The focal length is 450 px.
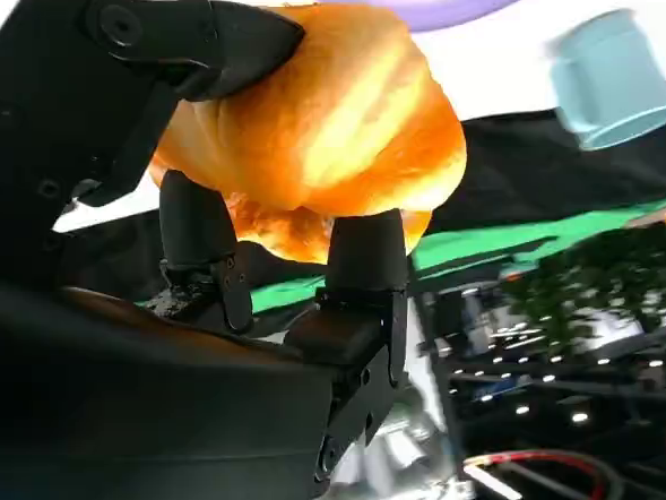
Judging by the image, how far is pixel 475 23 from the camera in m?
0.343

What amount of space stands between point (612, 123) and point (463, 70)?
0.441 ft

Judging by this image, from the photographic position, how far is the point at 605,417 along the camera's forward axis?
3933mm

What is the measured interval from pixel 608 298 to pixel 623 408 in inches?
40.05

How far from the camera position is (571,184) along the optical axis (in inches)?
34.43

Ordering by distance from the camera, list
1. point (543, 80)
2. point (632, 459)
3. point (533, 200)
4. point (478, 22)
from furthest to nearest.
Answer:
point (632, 459), point (533, 200), point (543, 80), point (478, 22)

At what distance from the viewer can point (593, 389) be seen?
404.2cm

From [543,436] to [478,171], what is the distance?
4.296 metres

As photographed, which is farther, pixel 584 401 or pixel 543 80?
pixel 584 401

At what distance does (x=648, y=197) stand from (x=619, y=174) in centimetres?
7.7

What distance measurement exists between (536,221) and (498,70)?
498 millimetres

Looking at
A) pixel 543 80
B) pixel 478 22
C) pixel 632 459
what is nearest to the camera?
pixel 478 22

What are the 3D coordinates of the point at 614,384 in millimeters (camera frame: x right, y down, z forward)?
(2586, 1234, 3968)

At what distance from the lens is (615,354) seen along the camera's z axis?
3.986 m

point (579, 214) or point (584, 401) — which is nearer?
point (579, 214)

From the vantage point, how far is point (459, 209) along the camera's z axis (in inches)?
32.44

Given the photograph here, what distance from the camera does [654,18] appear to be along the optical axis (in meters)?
0.397

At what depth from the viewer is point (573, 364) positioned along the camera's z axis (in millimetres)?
4203

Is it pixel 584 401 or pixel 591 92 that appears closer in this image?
pixel 591 92

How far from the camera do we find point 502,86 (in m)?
0.460

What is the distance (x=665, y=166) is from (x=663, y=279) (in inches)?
133.96

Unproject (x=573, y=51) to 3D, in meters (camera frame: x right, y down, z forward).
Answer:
(0.207, -0.171, 0.378)

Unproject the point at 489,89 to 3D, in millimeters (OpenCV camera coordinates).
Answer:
(163, -167, 461)
